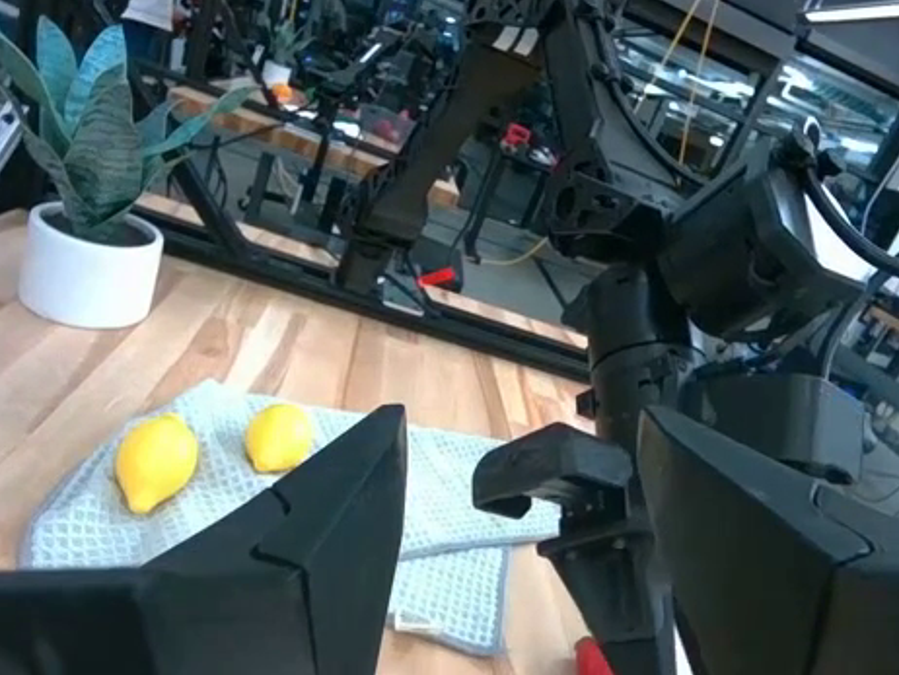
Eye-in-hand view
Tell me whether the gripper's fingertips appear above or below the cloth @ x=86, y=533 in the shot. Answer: Above.
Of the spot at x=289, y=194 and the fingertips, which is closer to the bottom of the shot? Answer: The fingertips.
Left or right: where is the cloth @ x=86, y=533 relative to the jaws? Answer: Left.
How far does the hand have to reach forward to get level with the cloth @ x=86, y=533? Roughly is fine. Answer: 0.18 m.
